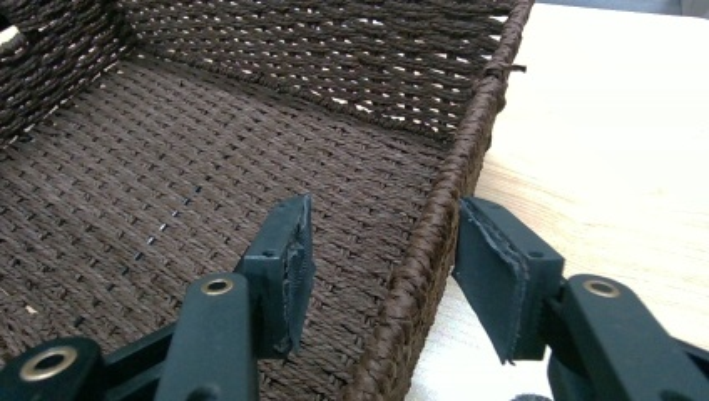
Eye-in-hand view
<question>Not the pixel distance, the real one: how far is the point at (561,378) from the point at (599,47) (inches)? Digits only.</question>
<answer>14.9</answer>
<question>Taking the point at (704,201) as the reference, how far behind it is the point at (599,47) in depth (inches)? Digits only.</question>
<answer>4.1</answer>
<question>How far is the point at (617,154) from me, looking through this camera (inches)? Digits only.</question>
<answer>10.3</answer>
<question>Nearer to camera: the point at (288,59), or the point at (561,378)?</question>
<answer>point at (561,378)</answer>
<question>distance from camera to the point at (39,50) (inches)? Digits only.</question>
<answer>11.6</answer>
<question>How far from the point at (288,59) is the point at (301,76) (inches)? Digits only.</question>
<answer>0.6</answer>
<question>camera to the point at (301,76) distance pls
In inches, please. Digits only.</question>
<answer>11.2</answer>
